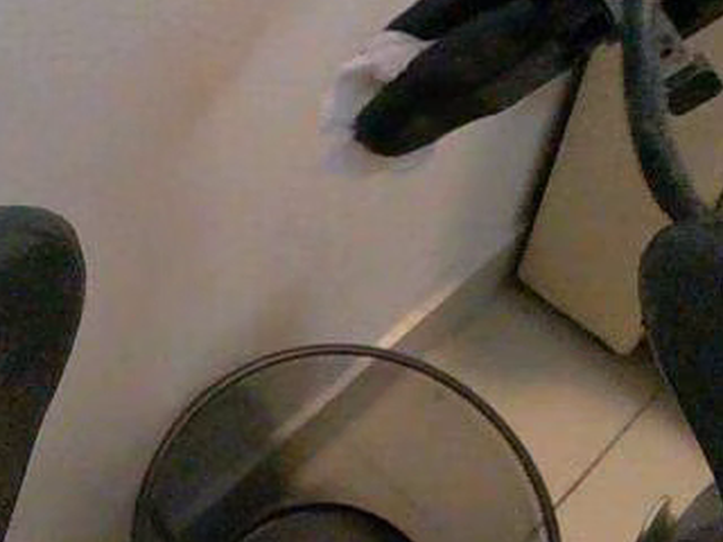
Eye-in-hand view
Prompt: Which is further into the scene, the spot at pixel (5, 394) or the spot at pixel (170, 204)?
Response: The spot at pixel (170, 204).

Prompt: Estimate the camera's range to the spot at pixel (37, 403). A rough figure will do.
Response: 9 centimetres.

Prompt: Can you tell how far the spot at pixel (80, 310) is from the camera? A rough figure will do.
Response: 10 centimetres.

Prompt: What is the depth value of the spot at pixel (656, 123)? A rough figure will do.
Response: 14 centimetres.

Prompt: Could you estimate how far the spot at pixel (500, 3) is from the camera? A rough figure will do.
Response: 23 centimetres.

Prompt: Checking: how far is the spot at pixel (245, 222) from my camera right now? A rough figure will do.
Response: 54 centimetres.

